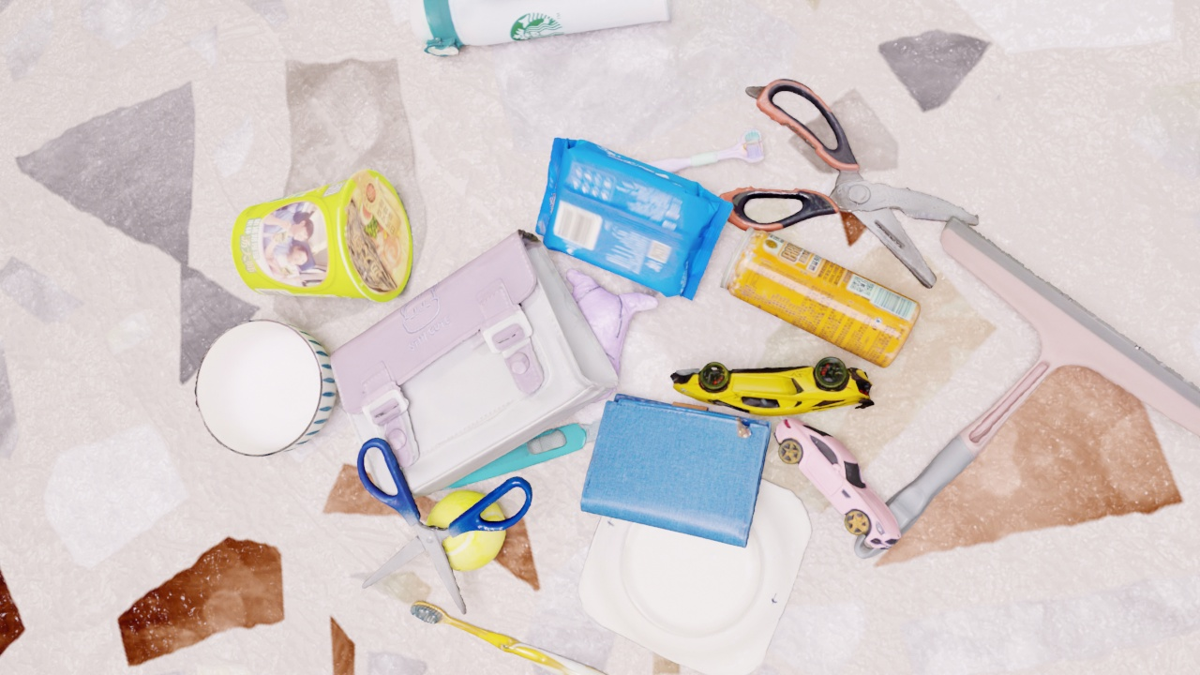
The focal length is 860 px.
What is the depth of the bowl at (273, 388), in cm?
75.0
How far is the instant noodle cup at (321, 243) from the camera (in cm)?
74.1
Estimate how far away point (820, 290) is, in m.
0.649
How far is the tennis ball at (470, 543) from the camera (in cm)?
70.7
